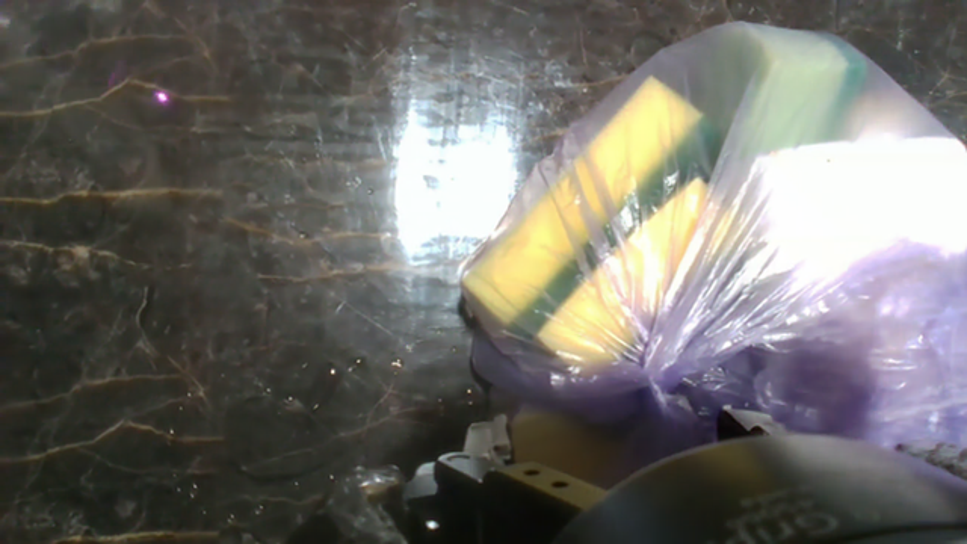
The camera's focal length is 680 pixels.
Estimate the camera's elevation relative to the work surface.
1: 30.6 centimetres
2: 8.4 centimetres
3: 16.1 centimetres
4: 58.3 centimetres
1
